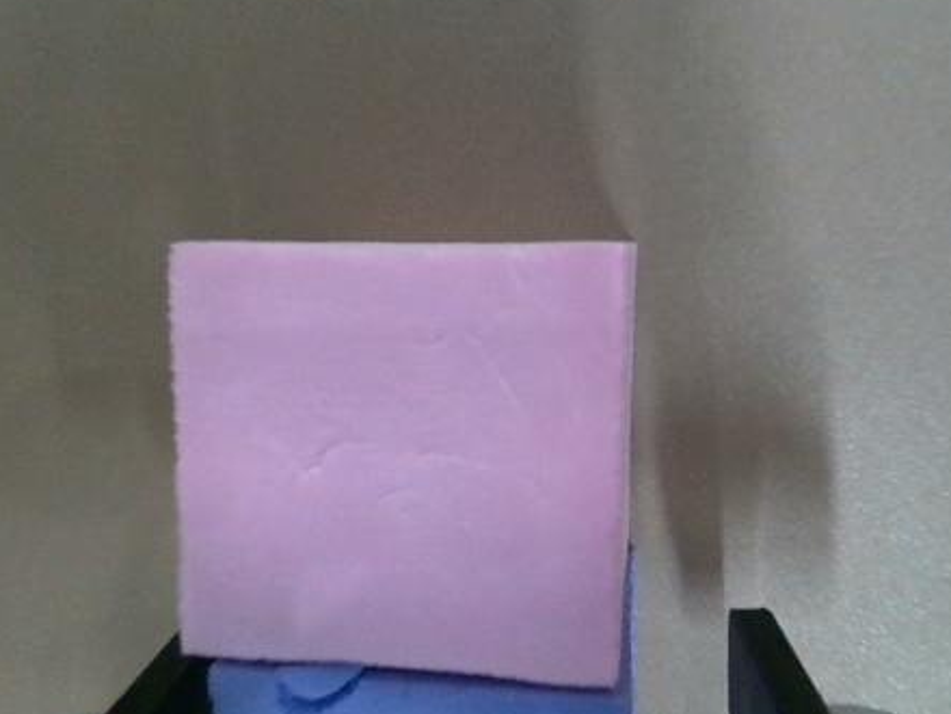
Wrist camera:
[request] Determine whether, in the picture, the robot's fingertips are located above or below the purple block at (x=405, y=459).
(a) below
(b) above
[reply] a
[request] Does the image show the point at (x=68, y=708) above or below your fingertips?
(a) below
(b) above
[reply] a
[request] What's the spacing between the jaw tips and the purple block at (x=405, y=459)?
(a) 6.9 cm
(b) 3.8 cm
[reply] a
